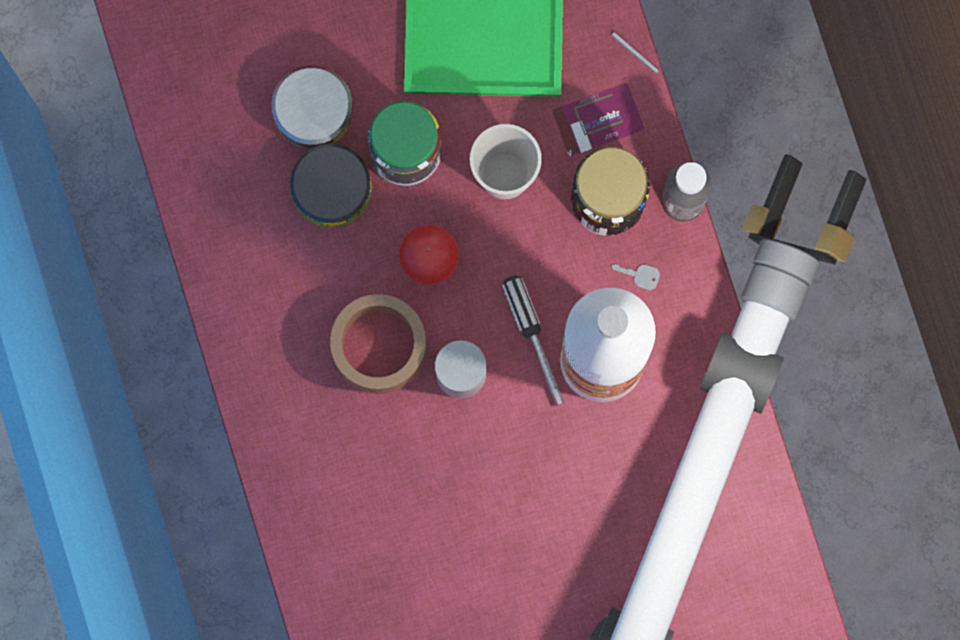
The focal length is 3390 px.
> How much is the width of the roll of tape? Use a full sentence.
Width-wise, the roll of tape comes in at 10 cm.
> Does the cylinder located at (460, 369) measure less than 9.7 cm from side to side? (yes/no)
Yes
